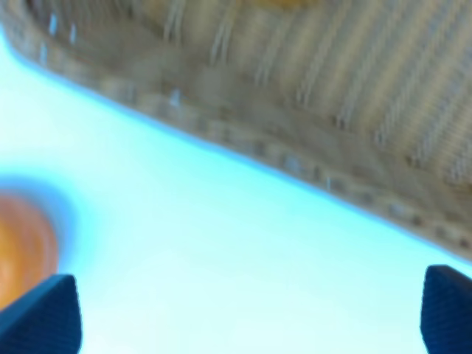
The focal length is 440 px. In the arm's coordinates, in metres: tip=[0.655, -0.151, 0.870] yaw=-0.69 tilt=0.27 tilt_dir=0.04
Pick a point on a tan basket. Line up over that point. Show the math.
Tan basket: pixel (344, 94)
Spot straight below the gripper: (192, 182)
Error right in the image ≈ 0.075 m
Error up in the image ≈ 0.049 m
Image right, in the arm's axes = (cos(yaw), sin(yaw)) = (cos(-0.69), sin(-0.69)) = (0.771, -0.637)
Image up, in the arm's axes = (-sin(yaw), cos(yaw)) = (0.637, 0.771)
Move = error right × image right + error up × image up = 0.075 × (0.771, -0.637) + 0.049 × (0.637, 0.771) = (0.089, -0.010) m
New position = tip + move = (0.655, -0.151) + (0.089, -0.010) = (0.744, -0.161) m
Length of the move = √(0.089² + (-0.010)²) = 0.090 m
Lined up before the move (within 0.02 m)? 0.090 ≥ 0.02, so no
